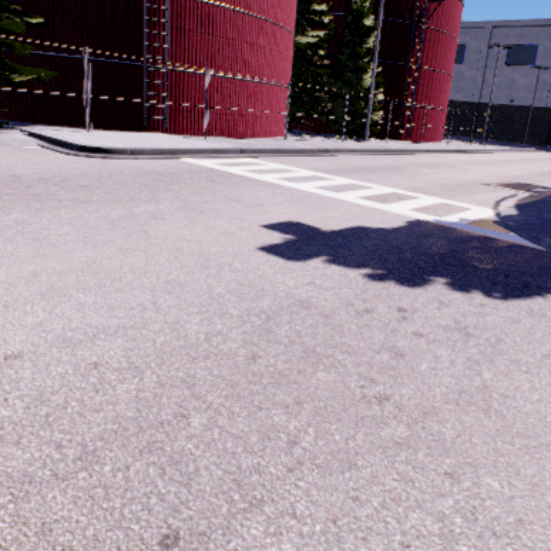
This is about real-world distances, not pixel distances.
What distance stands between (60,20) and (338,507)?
2236cm

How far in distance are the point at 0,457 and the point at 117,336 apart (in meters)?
1.33

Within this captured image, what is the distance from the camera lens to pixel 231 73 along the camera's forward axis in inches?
861

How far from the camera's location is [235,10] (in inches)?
822

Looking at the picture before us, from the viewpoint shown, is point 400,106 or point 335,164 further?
point 400,106

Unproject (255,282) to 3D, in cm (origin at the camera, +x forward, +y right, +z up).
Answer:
(523, -20, -5)

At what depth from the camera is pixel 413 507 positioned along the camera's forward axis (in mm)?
2451

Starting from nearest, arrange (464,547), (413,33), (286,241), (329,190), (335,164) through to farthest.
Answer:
(464,547) → (286,241) → (329,190) → (335,164) → (413,33)

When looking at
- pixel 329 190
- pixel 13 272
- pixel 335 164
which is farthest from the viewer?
pixel 335 164

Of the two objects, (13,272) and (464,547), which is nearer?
(464,547)

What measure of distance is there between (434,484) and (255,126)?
23.5 meters

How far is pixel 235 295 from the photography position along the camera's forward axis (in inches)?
192

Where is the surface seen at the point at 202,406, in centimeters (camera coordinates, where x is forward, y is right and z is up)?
(318, -45, -83)

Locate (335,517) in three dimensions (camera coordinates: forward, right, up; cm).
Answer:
(240, 31, -118)

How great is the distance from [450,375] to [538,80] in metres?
65.4

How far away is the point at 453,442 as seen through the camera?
9.53 feet

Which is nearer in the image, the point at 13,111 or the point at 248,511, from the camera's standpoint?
the point at 248,511

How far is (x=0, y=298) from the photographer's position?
14.9ft

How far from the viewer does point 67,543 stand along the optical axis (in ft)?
7.49

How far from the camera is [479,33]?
188ft

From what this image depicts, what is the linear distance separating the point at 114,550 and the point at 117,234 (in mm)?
4946

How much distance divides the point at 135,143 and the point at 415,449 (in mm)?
14774

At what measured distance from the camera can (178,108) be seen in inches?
833
